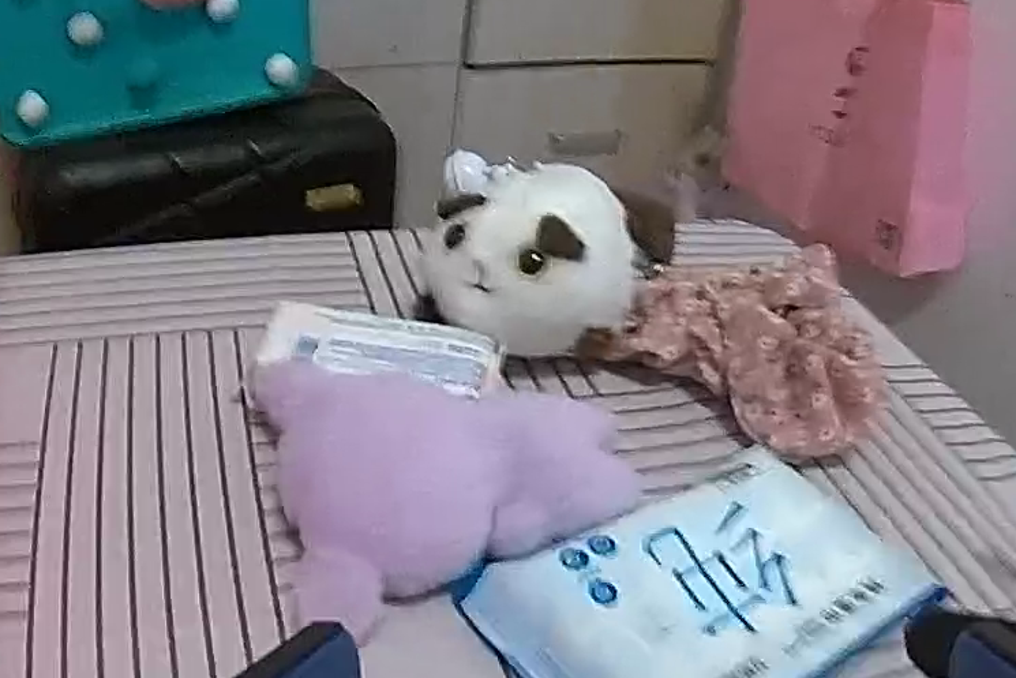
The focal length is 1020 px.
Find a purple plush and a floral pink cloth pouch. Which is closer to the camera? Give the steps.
Purple plush: pixel (437, 486), depth ~ 26.9 cm
Floral pink cloth pouch: pixel (776, 356), depth ~ 35.5 cm
Compare the depths: 26.9 < 35.5
Closer to the camera: purple plush
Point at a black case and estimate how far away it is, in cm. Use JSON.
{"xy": [203, 171], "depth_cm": 79.8}
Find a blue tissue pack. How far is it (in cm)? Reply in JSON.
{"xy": [709, 607], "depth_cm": 27.3}
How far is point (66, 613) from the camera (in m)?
0.241
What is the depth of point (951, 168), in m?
0.897
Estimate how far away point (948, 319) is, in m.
0.983
